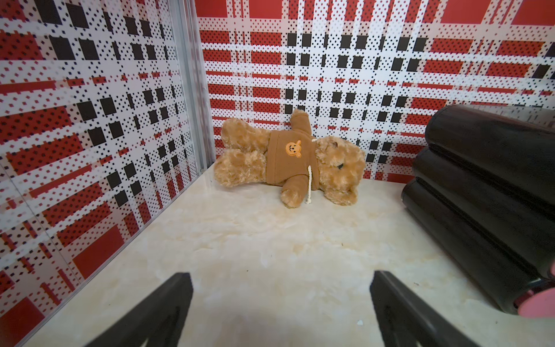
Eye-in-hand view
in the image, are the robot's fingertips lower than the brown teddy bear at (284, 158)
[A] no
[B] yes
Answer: B
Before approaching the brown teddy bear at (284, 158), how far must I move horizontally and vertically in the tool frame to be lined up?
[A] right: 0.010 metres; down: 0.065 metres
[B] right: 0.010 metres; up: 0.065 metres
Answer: A
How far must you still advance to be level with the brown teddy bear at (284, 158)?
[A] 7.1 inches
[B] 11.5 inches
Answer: B
